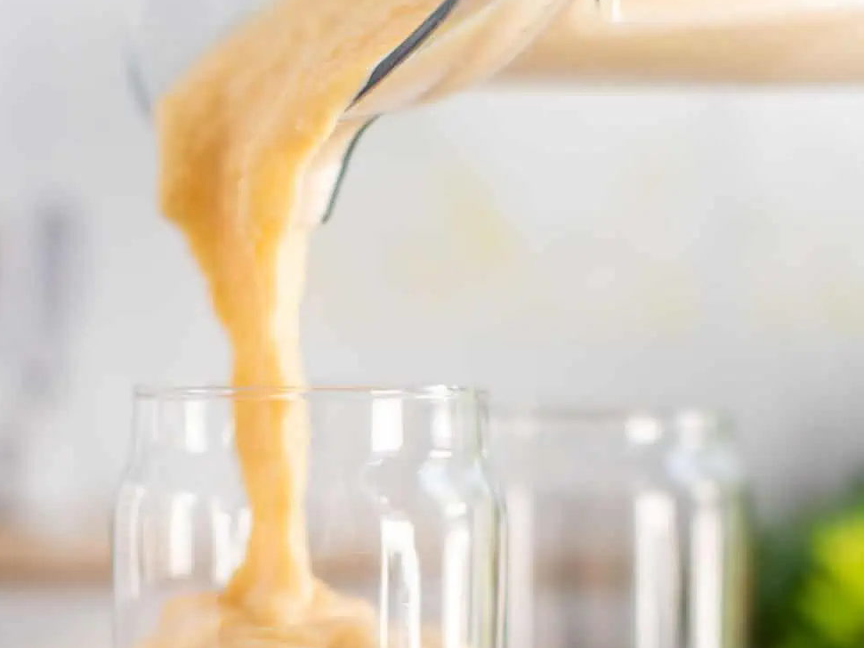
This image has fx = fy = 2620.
### What's the camera depth reading for the glass rim seen at (301, 392)? (Unit: cm) No need to be exact.
Around 46 cm.

### How far does the glass rim seen at (301, 392) extend at its longest? (Unit: cm) No need to be exact.
Looks like 6 cm.

